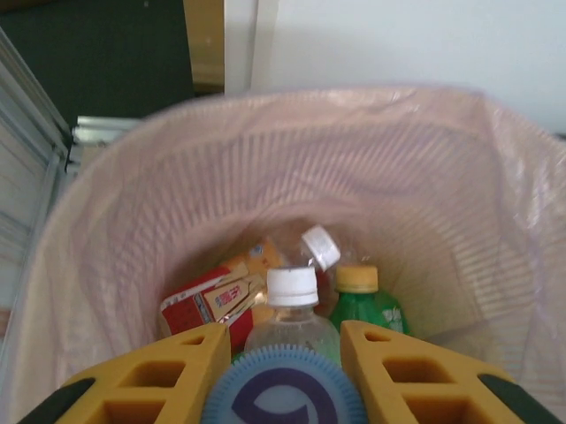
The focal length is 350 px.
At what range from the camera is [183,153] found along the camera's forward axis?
0.161 meters

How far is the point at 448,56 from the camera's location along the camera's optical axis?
0.477m

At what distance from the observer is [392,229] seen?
0.947ft

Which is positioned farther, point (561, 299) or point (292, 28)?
point (292, 28)

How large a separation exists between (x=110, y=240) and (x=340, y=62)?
0.435m

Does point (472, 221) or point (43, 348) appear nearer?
point (43, 348)

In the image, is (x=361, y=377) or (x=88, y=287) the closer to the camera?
(x=361, y=377)

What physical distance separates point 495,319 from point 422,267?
71 millimetres

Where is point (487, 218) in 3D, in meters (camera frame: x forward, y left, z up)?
(0.205, -0.125, -0.005)

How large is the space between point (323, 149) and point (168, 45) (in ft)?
5.220

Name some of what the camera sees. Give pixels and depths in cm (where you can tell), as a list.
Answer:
- bin (115, 203): 14.6 cm
- clear bottle (287, 333)

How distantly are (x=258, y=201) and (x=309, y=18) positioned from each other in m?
0.307

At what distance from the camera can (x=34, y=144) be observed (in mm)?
437

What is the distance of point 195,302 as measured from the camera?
234 mm

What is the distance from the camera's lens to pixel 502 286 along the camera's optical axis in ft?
0.701

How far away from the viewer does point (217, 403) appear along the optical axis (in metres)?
0.069

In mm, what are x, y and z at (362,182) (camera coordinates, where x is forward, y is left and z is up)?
(234, -56, 19)

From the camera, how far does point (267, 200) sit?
23.1cm
